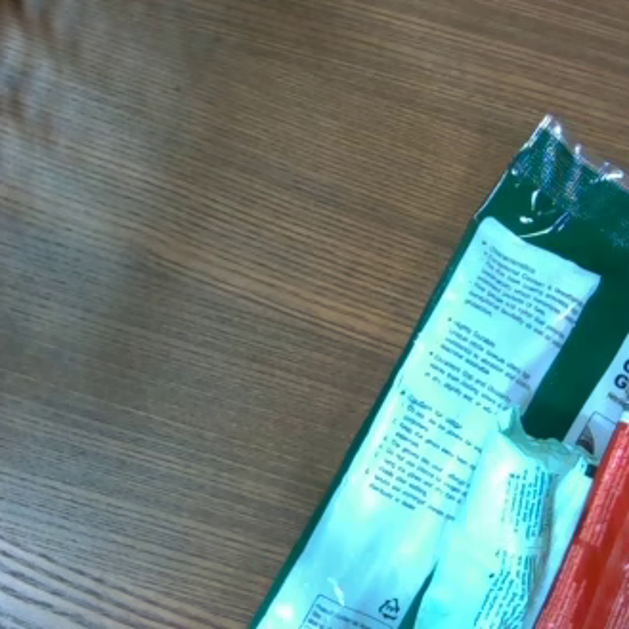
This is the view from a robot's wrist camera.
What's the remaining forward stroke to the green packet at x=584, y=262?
Roughly 0.155m
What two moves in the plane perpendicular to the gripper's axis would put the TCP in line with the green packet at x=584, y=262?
Right: 0.106m and down: 0.027m
